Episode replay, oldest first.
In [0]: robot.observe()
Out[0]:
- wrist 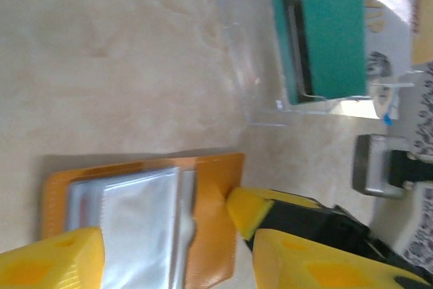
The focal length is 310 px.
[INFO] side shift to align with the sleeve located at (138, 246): Left by 23 mm
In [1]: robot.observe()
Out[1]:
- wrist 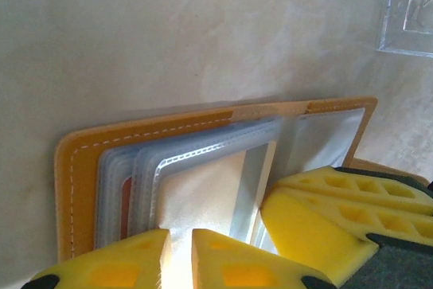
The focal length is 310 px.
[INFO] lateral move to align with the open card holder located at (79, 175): Left by 24 mm
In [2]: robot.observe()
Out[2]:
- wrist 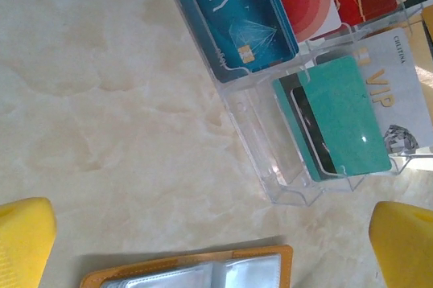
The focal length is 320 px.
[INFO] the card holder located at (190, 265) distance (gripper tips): 123 mm
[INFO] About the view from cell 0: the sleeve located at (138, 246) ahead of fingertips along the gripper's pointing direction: 60 mm
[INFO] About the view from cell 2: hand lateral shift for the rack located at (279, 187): Right by 54 mm
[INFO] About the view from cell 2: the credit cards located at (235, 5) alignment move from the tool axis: Right by 14 mm, up by 39 mm
